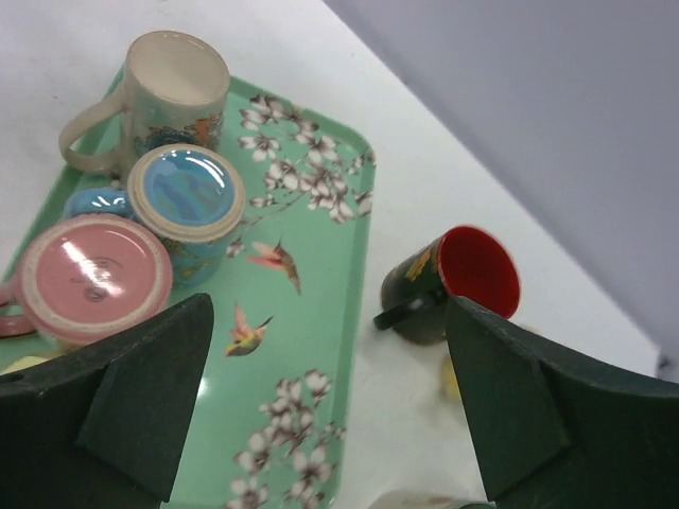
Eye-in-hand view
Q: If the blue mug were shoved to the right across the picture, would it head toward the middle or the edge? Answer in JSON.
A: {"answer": "the middle"}
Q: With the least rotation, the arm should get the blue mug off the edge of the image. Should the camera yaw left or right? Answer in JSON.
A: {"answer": "right"}
